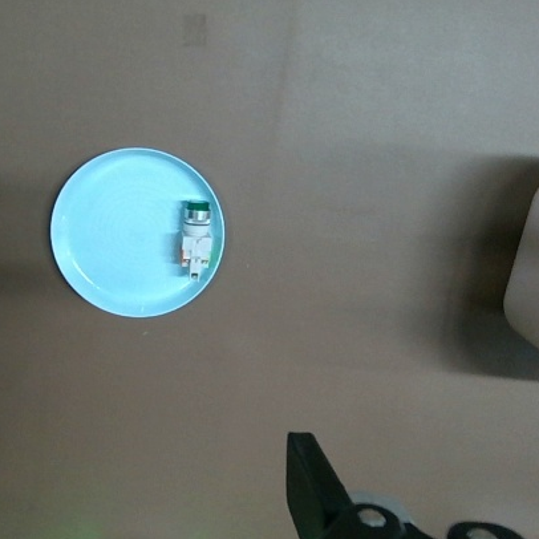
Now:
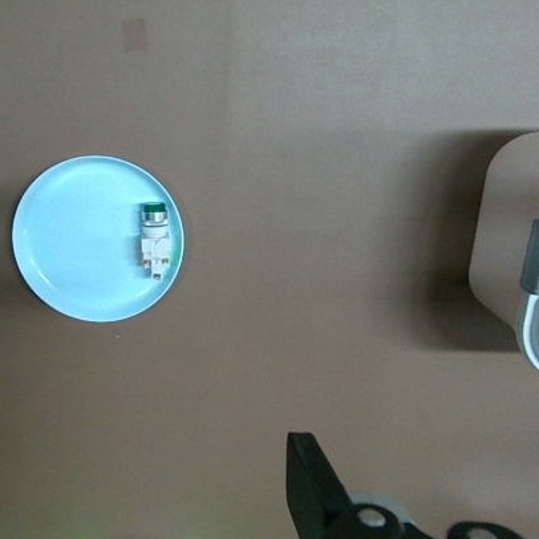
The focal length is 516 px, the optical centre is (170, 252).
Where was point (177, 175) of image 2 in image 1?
[223, 176]
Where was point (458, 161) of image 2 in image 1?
[504, 185]
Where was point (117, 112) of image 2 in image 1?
[169, 106]
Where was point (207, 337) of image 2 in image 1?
[236, 341]
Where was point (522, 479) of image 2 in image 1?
[534, 510]
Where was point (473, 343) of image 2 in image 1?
[499, 368]
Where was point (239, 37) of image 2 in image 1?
[300, 42]
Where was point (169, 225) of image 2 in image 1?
[211, 224]
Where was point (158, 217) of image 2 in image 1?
[201, 215]
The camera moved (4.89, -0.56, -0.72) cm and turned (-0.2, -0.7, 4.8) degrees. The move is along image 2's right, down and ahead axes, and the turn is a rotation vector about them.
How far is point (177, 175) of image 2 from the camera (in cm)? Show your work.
Same point in image 1: (223, 176)
Lens distortion: small
Without the rotation = (223, 176) rotated by (0.2, 0.7, -4.8) degrees = (223, 170)
Parallax in x = 223 − 177 = 46 px
Pixels from centre = 223 − 170 = 53 px
Depth = (focal length × move right − pixels from centre × move ahead) / parallax = (516 × 4.89 − 53 × (-0.72)) / 46 = (2523.24 − (-38.16)) / 46 = 2561.4 / 46 = 55.7 cm
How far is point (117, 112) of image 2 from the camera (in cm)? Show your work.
Same point in image 1: (169, 106)
Lens distortion: small
Without the rotation = (169, 106) rotated by (0.2, 0.7, -4.8) degrees = (163, 104)
Parallax in x = 163 − 117 = 46 px
Pixels from centre = 163 − 170 = -7 px
Depth = (focal length × move right − pixels from centre × move ahead) / parallax = (516 × 4.89 − (-7) × (-0.72)) / 46 = (2523.24 − 5.04) / 46 = 2518.2 / 46 = 54.7 cm
